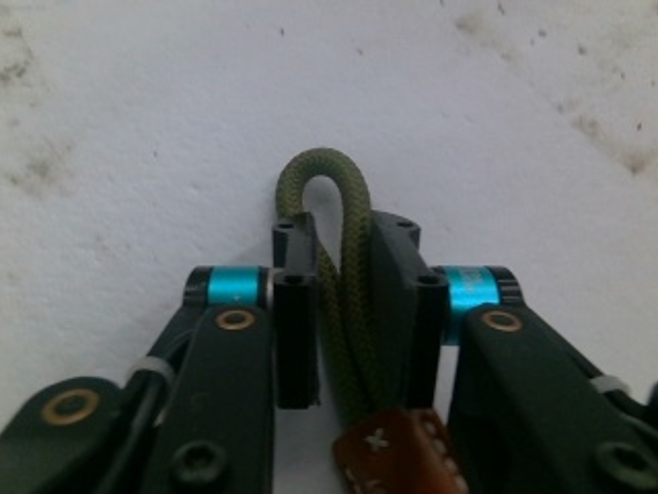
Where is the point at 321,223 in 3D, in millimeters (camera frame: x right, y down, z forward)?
(-2, -6, 110)

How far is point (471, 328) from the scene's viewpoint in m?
0.072

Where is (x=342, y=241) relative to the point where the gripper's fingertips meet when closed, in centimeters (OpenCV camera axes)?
(0.0, -0.9, -1.4)

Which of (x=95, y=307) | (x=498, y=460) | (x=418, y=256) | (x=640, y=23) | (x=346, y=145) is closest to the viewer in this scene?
(x=498, y=460)

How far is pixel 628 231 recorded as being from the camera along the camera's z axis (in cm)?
12.9

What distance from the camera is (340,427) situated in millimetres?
102

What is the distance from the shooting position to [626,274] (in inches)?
4.88

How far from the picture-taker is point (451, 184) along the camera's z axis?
0.130 meters

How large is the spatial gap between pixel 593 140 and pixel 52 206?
15.9 centimetres

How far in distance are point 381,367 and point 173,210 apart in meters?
0.069

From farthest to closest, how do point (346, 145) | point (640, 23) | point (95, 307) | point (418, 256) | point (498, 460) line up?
point (640, 23) > point (346, 145) > point (95, 307) > point (418, 256) > point (498, 460)

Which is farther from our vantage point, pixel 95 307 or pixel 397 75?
pixel 397 75

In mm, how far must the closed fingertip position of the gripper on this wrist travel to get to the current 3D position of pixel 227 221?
34

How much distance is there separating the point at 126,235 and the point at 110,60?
62mm

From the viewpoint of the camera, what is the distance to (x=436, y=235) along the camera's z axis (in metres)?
0.124

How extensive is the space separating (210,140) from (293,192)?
3.9cm

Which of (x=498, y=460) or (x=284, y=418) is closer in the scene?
(x=498, y=460)

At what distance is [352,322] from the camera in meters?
0.094

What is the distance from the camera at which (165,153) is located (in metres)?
0.126

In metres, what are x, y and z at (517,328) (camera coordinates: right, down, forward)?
(0.030, 0.013, 0.072)

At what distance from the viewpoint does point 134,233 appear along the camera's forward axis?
0.116m

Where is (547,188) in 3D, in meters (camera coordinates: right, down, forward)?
(0.063, -0.017, 0.132)

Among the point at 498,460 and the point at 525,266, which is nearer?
the point at 498,460

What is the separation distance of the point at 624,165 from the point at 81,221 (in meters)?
0.157

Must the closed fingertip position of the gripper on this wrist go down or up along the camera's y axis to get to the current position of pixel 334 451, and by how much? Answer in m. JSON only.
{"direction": "down", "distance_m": 0.037}

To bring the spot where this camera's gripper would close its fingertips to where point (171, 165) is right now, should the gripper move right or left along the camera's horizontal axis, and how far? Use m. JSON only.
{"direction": "left", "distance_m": 0.048}

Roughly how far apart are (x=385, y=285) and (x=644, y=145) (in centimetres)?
10.7
